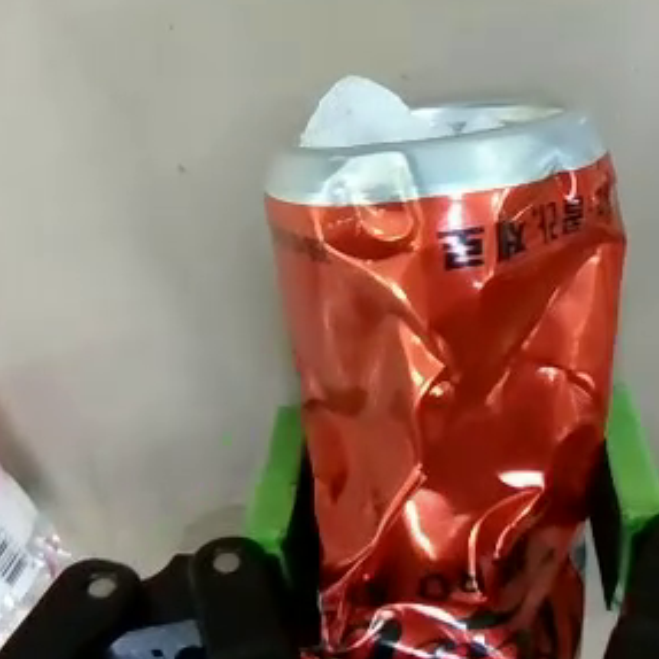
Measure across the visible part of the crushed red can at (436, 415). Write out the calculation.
Real size ~ 4.5 cm
Endpoints: (303, 426), (607, 402)
Size in pixels = sqrt((607 - 303)**2 + (426 - 402)**2) = 305 px
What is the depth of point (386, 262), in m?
0.105
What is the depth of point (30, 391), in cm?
17.0
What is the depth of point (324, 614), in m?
0.117
